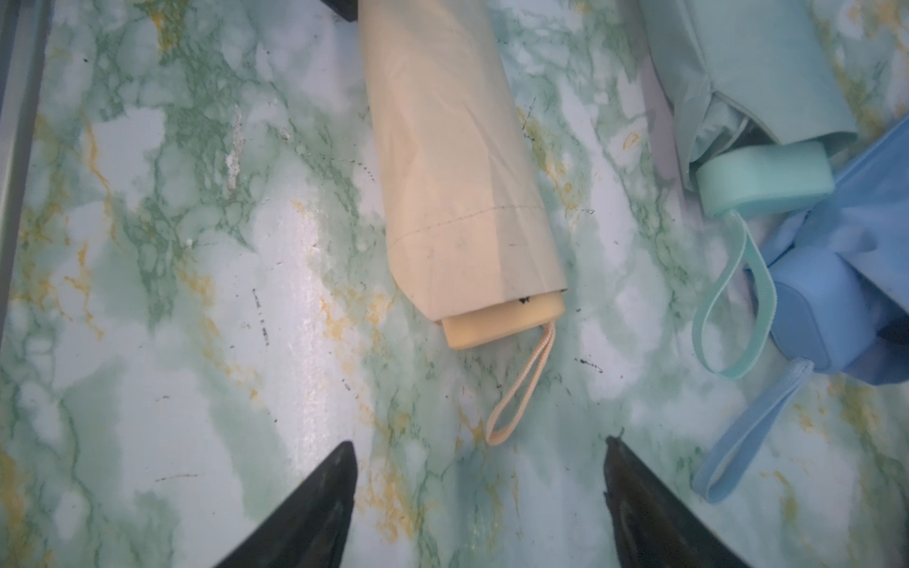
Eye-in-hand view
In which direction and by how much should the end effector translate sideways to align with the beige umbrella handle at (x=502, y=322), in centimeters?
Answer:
right by 1.1 cm
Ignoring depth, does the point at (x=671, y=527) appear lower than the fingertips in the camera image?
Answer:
yes
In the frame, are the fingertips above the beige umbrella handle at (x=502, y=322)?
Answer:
no
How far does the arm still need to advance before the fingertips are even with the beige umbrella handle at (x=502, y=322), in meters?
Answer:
0.039 m
